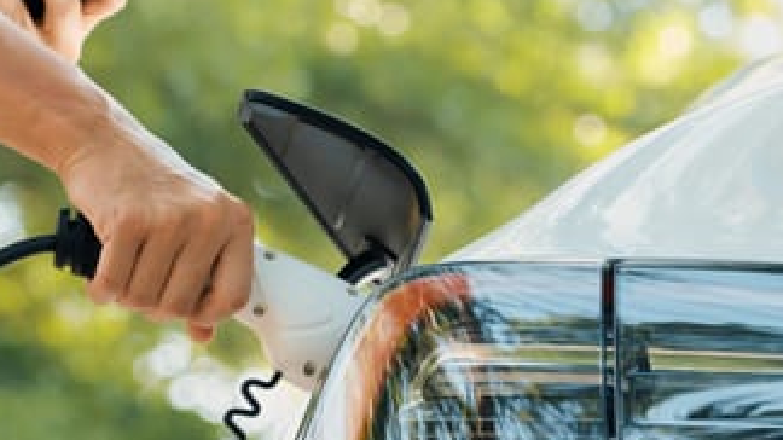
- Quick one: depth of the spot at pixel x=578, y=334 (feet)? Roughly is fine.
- 6 ft
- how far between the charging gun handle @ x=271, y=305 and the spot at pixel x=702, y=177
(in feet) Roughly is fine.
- 1 ft
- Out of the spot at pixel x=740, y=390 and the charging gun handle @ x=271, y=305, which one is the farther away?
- the charging gun handle @ x=271, y=305
